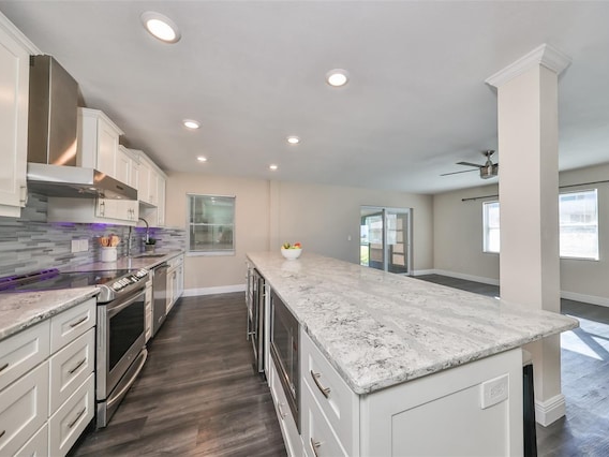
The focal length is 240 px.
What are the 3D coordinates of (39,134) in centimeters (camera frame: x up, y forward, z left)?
(58, 158, 163)

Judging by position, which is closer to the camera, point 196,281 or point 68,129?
point 68,129

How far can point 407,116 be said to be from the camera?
233 centimetres

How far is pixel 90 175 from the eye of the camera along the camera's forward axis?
1645 millimetres

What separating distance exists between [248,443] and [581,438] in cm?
206

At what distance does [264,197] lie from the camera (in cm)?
534

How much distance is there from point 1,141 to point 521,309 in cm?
267

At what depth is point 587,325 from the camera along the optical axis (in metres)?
3.02

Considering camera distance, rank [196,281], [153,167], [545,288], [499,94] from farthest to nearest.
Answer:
1. [196,281]
2. [153,167]
3. [499,94]
4. [545,288]

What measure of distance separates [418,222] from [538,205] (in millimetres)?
5782

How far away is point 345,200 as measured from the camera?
6037 mm

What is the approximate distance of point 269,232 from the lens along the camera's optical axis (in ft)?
17.5

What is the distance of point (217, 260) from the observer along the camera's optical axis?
5009 mm

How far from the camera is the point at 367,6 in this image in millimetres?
1178

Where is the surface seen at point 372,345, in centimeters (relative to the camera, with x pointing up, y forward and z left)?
(-37, 76, -22)

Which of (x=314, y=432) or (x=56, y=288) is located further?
(x=56, y=288)

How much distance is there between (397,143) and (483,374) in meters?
2.84

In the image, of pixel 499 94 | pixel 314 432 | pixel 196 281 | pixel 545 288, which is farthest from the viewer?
pixel 196 281

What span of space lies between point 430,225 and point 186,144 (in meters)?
6.60

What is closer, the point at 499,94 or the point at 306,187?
the point at 499,94

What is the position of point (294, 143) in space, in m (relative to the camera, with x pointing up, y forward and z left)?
(1.08, 3.09, 0.11)

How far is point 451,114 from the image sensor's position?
2.27 m

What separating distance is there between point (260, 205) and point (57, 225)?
3.30 m
